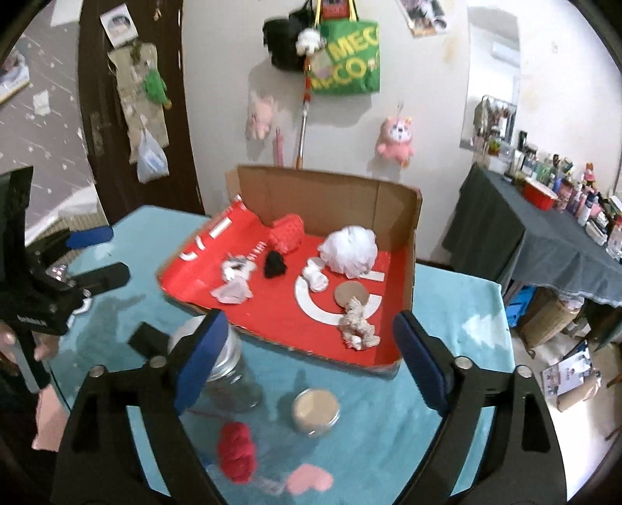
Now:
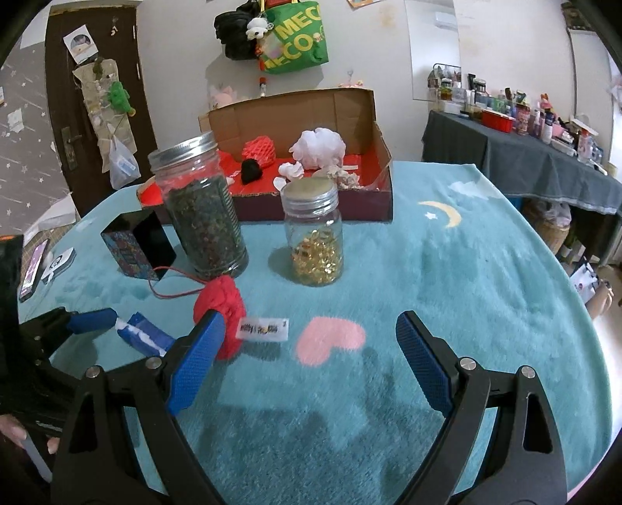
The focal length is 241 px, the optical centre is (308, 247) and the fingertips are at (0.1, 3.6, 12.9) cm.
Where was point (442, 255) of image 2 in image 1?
[416, 428]
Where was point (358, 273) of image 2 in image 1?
[345, 432]
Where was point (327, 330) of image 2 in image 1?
[309, 475]
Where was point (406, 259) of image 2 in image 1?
[386, 427]
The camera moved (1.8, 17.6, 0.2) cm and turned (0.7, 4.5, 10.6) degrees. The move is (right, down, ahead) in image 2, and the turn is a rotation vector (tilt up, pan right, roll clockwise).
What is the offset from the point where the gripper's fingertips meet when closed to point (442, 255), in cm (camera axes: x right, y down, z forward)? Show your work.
Same point in image 1: (416, 428)
Lens distortion: too large to triangulate
Depth by eye ≈ 20.2 cm
Right of the camera ≈ 12.6 cm
Down from the camera ≈ 0.7 cm
From the fingertips = (right, down, depth) − fingertips = (12.6, 0.7, 20.2) − (0.1, 3.6, 12.9) = (12.5, -2.9, 7.3) cm
Is that point where the fingertips would close? no
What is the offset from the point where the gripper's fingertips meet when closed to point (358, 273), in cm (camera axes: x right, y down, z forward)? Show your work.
Same point in image 1: (345, 432)
Lens distortion: too large to triangulate
Depth by eye ≈ 20.0 cm
Right of the camera = (x − centre x) × depth / focal length = (358 − 308) × 20.0 / 241 = 4.1 cm
Down from the camera = (y − centre y) × depth / focal length = (273 − 247) × 20.0 / 241 = 2.2 cm
From the fingertips = (right, down, depth) − fingertips = (4.1, 2.2, 20.0) − (0.1, 3.6, 12.9) = (4.0, -1.4, 7.1) cm
Is that point where the fingertips would close? no
